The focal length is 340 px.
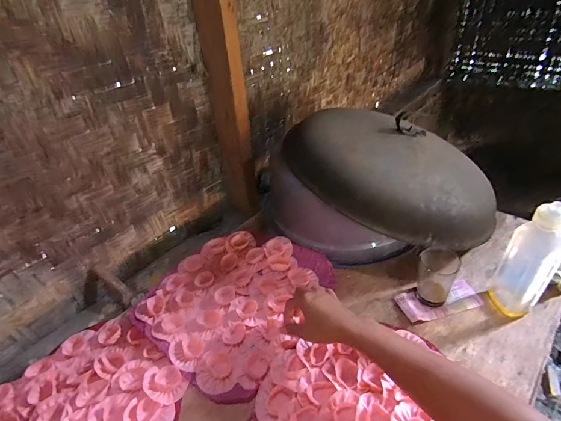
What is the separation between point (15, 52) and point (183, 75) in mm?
314

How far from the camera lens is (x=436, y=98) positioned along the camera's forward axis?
157.6cm

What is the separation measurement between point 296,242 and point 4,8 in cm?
64.6

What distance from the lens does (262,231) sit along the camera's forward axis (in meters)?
0.838

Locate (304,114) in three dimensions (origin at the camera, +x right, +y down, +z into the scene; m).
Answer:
(0.081, -0.321, 1.125)

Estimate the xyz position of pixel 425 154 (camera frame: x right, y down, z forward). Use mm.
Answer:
(293, -114, 683)

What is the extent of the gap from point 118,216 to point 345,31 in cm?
90.3

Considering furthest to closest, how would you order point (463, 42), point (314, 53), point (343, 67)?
1. point (463, 42)
2. point (343, 67)
3. point (314, 53)

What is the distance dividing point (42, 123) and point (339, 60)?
2.963 ft

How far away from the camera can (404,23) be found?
1419 mm

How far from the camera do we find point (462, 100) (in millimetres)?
1777

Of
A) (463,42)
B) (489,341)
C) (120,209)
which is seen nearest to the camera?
(489,341)

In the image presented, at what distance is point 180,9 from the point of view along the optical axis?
71.0cm

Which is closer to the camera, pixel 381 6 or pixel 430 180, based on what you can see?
pixel 430 180

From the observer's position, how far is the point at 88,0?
590 mm

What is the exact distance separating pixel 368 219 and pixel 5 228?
680 millimetres

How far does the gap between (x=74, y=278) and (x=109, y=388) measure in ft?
1.071

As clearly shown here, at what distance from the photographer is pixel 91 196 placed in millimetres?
738

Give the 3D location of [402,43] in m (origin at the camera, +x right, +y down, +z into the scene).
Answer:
(0.531, -0.730, 1.467)

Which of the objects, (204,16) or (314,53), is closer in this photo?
(204,16)

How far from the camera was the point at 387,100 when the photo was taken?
155.3cm

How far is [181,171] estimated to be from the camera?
0.886 meters
